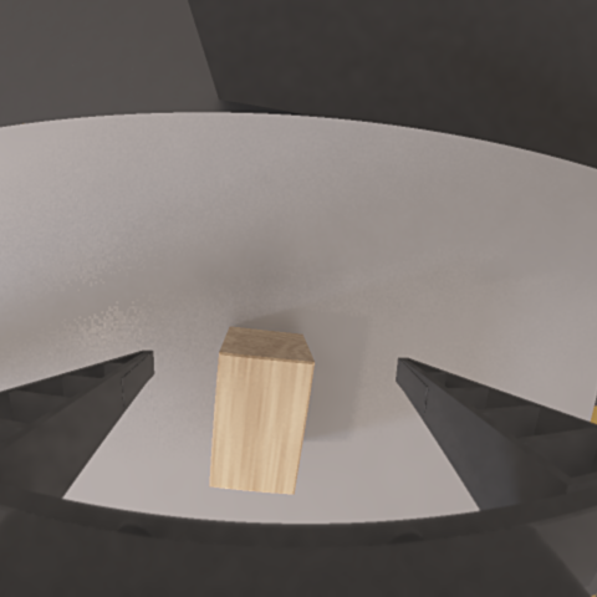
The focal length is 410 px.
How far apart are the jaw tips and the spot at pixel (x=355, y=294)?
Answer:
Approx. 0.142 m
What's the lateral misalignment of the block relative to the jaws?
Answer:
0.008 m left
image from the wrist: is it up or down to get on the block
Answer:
Down
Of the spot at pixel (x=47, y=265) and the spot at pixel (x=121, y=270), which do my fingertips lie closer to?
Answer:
The spot at pixel (x=121, y=270)
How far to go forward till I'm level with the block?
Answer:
Approx. 0.058 m
